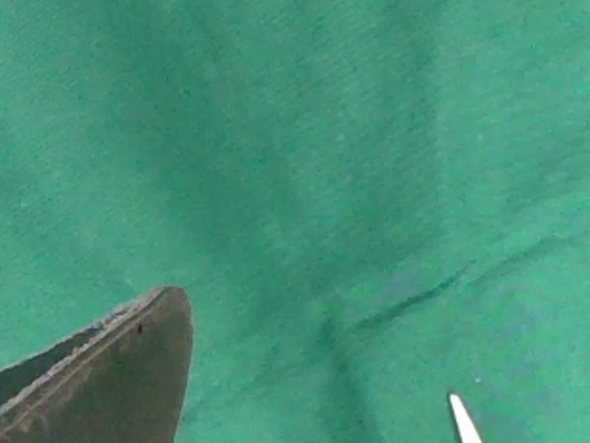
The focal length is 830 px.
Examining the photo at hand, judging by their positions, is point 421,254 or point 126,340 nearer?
point 126,340

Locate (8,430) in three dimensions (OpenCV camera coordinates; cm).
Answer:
(-2.9, 2.2, 9.2)

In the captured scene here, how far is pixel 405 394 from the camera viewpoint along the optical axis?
310mm

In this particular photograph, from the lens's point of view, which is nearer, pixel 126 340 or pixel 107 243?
pixel 126 340

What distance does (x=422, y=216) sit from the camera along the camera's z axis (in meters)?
0.299

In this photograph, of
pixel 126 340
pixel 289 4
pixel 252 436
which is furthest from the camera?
pixel 252 436

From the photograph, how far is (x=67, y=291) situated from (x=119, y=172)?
0.044 meters

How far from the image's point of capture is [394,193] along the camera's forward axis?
0.297 meters

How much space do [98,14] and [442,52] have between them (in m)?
0.116

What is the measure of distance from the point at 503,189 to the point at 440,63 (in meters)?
0.052

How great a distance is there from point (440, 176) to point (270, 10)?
0.083m

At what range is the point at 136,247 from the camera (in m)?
0.295

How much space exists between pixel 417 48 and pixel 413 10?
0.044 feet

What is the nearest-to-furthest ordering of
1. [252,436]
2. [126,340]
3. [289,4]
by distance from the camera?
1. [126,340]
2. [289,4]
3. [252,436]

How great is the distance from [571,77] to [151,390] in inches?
8.55

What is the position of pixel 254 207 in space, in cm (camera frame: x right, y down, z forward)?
(-1.3, -0.5, 29.5)

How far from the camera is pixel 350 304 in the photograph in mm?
303

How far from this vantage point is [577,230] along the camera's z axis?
0.304 m

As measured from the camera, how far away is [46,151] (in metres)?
0.287

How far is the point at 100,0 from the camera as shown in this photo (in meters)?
0.280

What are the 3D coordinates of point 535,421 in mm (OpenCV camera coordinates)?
(95, 79, 316)

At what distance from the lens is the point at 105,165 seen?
28.9 centimetres
